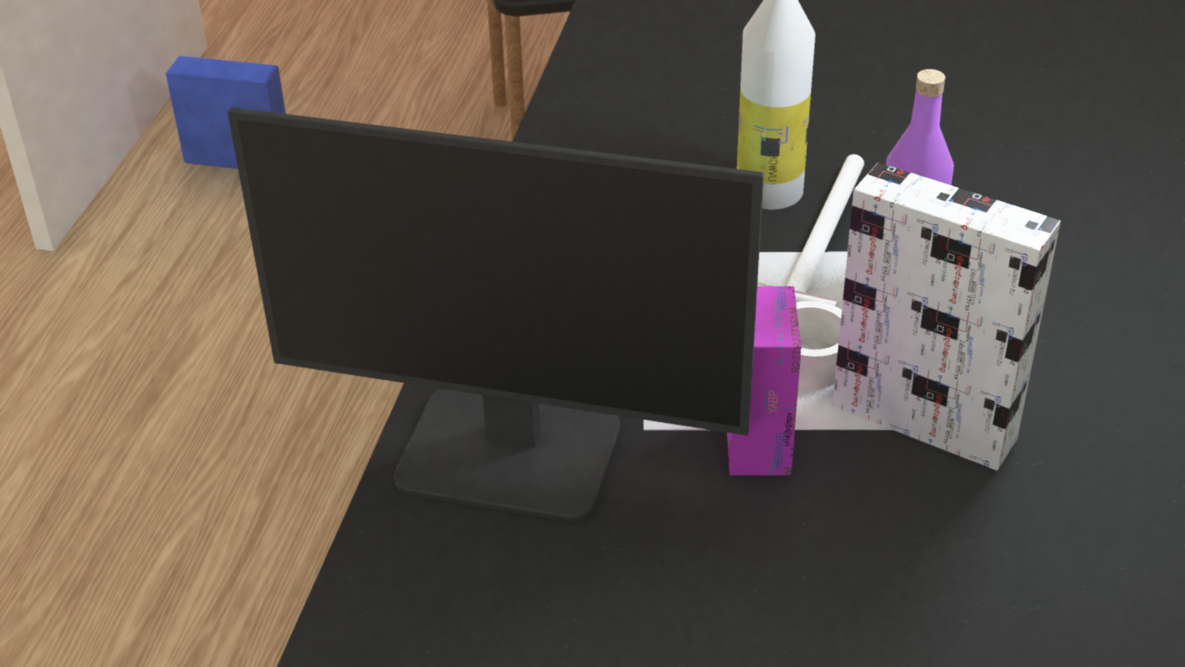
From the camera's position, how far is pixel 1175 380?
74.80 inches

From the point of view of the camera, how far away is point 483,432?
6.036 feet

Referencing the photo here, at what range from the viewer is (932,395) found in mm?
1783

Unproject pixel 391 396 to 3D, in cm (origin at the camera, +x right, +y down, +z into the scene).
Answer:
(-35.2, 11.1, 293.6)

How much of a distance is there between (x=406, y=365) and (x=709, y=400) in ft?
1.07

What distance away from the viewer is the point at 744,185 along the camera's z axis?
4.996 ft

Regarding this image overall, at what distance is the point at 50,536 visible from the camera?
269.4 centimetres

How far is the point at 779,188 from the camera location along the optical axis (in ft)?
7.04

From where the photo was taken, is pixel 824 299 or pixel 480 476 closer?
pixel 480 476

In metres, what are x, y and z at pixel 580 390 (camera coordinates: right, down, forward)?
(-0.013, 0.059, 1.735)

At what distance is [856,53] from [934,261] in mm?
853

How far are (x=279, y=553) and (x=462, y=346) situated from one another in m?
1.04

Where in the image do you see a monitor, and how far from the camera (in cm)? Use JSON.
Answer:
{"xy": [506, 294], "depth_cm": 167.5}

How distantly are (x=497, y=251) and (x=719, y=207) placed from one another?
23.5 cm

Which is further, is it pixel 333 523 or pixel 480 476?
pixel 333 523

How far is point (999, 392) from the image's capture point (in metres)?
1.73

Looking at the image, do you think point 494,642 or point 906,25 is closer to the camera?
point 494,642

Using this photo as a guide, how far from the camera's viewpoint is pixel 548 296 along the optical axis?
1664 mm
